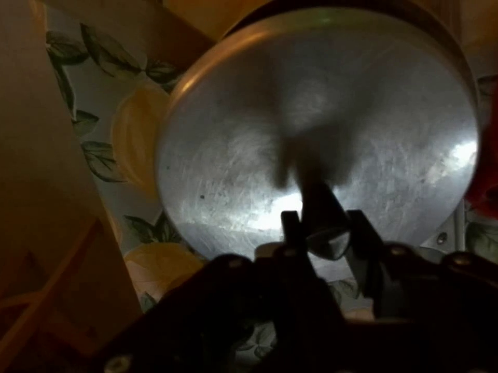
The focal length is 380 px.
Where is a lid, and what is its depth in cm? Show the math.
Position in the image: (233, 155)
Edges: (160, 135), (477, 113)
Apparent span = √((477 - 160)² + (135 - 113)²) = 318 px
Actual span ≈ 13.3 cm
Distance from the camera = focal length · actual span / apparent span = 380 · 13.3 / 318 = 15.9 cm
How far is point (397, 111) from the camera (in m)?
0.15
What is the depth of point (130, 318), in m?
1.42
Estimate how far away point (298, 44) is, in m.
0.14
